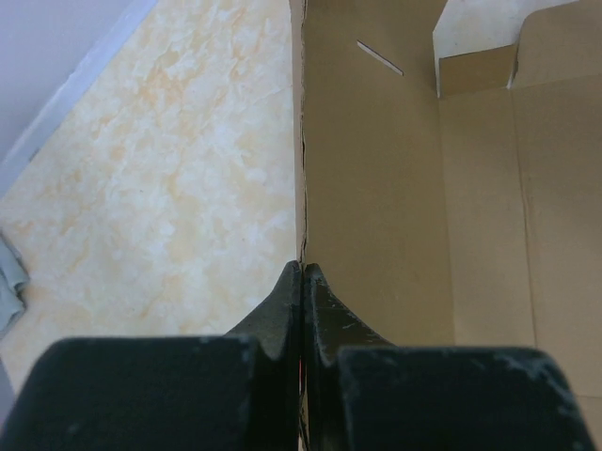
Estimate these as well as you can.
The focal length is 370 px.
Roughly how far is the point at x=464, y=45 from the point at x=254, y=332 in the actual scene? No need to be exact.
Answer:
~14 inches
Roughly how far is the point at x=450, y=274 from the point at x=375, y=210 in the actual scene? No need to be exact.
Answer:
~5 inches
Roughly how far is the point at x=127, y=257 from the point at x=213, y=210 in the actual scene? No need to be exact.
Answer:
~5 inches
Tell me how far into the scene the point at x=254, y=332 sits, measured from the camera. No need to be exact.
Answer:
~3 inches
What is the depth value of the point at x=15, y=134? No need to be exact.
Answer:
~21 inches
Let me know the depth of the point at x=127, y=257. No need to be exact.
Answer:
~18 inches
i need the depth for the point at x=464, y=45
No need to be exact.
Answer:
~13 inches
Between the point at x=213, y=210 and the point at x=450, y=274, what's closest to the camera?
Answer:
the point at x=450, y=274
